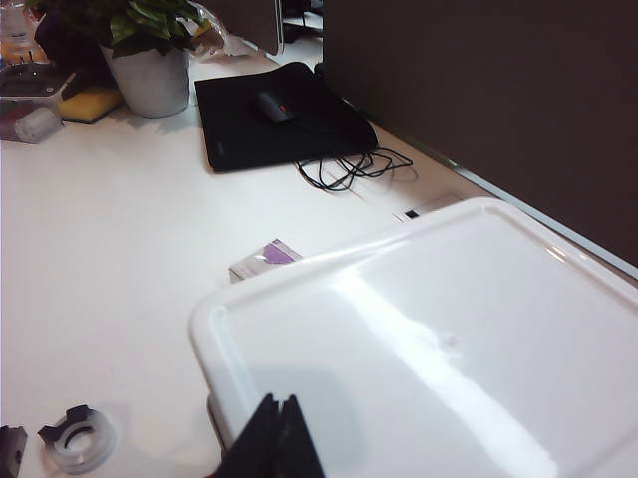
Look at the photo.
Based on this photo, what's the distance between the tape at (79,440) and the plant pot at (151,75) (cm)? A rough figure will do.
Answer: 64 centimeters
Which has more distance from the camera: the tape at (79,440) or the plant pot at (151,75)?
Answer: The plant pot
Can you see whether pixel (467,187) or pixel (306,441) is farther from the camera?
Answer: Pixel (467,187)
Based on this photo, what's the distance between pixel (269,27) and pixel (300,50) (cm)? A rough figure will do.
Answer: 12 centimeters
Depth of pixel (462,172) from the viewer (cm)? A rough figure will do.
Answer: 72 centimeters
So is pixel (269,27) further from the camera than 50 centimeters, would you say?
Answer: Yep
